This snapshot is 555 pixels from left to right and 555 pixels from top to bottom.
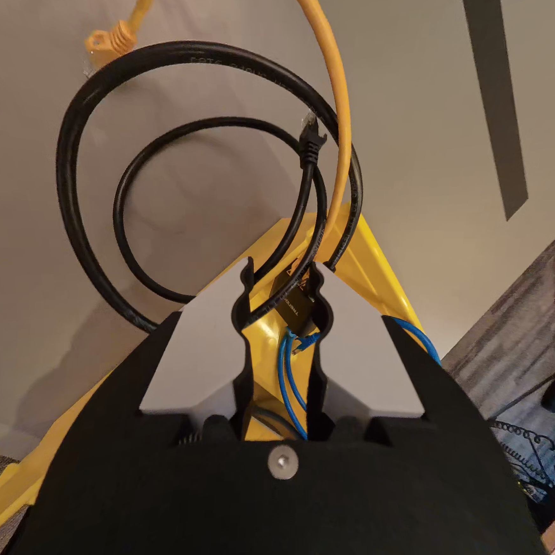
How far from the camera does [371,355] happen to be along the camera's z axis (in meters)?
0.076

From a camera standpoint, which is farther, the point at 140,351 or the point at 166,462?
the point at 140,351

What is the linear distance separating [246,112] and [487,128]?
0.948ft

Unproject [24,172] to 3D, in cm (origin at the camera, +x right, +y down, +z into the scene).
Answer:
(-16.3, -6.7, 17.1)

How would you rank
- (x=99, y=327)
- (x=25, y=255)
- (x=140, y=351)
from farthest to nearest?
(x=99, y=327) > (x=25, y=255) > (x=140, y=351)

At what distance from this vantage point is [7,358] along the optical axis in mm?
193

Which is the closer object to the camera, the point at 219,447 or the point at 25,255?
the point at 219,447

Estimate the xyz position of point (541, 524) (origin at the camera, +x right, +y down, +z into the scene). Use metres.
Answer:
(0.932, 0.873, 0.844)

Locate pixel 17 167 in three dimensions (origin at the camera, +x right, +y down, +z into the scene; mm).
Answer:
(-165, -70, 169)

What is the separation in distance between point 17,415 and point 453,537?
0.974ft

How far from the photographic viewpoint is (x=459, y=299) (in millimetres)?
371

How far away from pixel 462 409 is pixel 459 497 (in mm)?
24

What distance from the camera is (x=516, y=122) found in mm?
314

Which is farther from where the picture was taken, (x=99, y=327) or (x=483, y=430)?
(x=99, y=327)

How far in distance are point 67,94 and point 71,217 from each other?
125mm

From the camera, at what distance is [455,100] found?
10.79 inches

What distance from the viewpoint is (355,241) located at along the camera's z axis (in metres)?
0.169

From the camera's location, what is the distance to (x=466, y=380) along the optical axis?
70.56 inches

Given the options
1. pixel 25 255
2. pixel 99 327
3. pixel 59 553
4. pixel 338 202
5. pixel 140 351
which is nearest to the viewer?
pixel 59 553

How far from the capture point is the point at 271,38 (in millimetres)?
200

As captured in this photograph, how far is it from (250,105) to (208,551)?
0.804 feet

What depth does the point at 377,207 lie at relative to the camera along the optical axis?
27.6 centimetres

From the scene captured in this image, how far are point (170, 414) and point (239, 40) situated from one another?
244 millimetres
